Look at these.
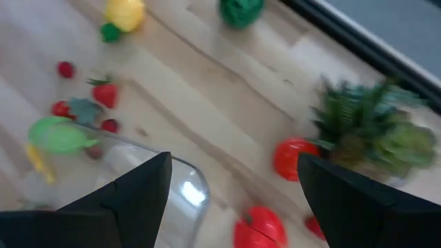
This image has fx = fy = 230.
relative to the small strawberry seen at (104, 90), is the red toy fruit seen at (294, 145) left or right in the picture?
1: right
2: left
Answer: 1
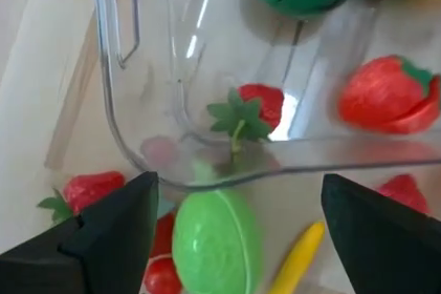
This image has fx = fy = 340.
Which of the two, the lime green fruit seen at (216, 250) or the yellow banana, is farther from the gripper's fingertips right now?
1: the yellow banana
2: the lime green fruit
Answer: 1
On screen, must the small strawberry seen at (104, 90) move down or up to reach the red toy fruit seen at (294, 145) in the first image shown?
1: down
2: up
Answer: 1
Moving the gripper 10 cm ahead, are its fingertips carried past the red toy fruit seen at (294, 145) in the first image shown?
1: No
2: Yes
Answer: 1
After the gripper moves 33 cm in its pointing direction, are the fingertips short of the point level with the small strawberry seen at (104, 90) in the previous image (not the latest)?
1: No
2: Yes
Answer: 1
